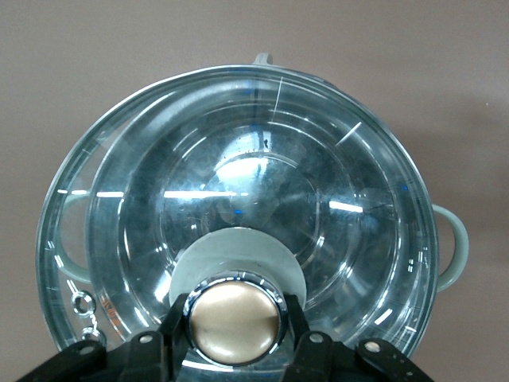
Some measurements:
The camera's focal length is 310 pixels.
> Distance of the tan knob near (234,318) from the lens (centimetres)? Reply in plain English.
From where the picture was taken, the tan knob near (234,318) is about 13.0 cm away.
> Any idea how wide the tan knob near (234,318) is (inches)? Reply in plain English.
The physical width of the tan knob near (234,318) comes out to 1.5 in.
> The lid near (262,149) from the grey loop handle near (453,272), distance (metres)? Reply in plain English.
A straight line from the lid near (262,149) to the grey loop handle near (453,272) would be 0.171 m long.
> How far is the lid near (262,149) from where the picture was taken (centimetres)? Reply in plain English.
Seen from the camera, the lid near (262,149) lies at a depth of 20.0 cm.
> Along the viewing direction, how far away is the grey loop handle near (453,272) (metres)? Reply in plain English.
Seen from the camera, the grey loop handle near (453,272) lies at a depth of 0.230 m.
